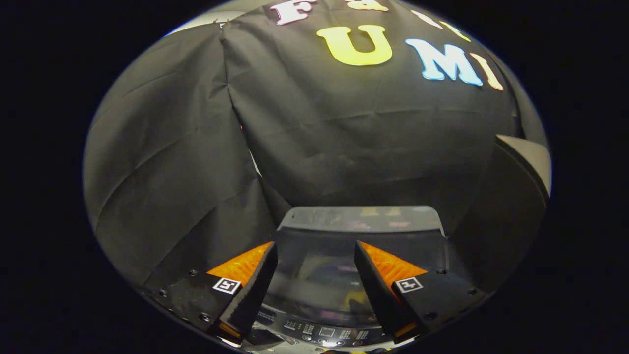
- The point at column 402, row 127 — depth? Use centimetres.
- It's 62.3 centimetres away.
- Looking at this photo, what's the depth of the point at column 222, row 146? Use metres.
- It's 0.592 metres away.
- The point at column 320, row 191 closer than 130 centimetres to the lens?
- Yes.
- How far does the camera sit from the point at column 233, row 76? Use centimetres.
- Estimated at 51.1 centimetres.
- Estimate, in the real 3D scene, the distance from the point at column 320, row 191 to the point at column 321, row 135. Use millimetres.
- About 333 millimetres.
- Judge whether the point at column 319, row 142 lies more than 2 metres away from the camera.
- No.
